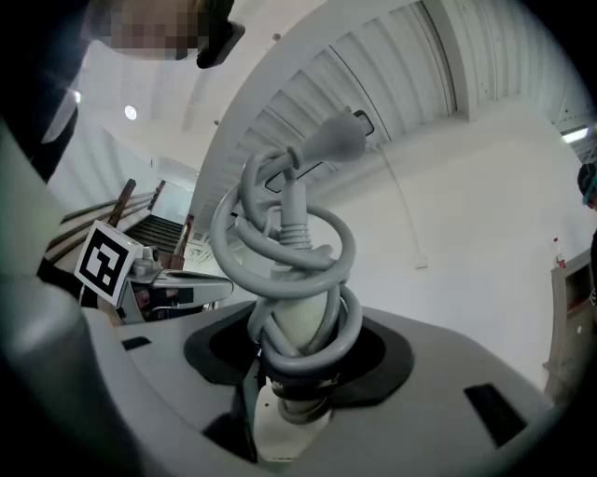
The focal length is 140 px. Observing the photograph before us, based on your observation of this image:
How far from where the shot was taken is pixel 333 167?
1527mm

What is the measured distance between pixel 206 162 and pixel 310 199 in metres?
1.260

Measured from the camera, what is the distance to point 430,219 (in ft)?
2.538

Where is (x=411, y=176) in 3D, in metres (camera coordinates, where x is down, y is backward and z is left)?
(-0.483, -0.910, -0.890)

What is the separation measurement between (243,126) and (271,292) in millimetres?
1345

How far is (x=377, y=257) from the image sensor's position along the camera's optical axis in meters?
1.014

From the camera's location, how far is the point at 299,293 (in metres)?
0.064

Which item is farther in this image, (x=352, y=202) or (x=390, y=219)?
(x=352, y=202)

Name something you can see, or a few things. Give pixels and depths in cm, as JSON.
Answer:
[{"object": "hair dryer", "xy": [299, 320], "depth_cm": 7.4}]

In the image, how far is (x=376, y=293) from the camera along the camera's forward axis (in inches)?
37.55

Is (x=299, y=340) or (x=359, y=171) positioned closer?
(x=299, y=340)

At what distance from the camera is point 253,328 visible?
76 mm

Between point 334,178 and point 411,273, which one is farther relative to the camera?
point 334,178

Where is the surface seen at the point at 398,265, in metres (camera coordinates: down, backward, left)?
(0.204, -0.884, -0.701)

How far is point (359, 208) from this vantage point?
3.981ft

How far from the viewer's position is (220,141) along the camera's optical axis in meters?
1.009

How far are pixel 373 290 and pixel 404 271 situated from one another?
26.9 centimetres

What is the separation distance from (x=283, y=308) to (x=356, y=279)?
116.6 centimetres
